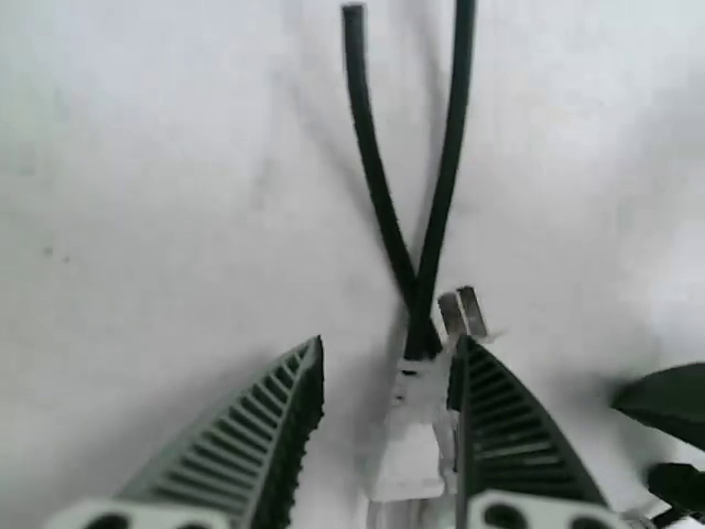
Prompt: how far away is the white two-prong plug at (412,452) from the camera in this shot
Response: 5.6 in

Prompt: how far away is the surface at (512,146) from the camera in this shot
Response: 5.2 in

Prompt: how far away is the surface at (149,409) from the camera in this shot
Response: 5.2 in

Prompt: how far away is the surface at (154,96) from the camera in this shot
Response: 4.5 in

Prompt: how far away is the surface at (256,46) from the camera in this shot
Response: 4.6 in

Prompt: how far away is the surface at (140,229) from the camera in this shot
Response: 4.7 in

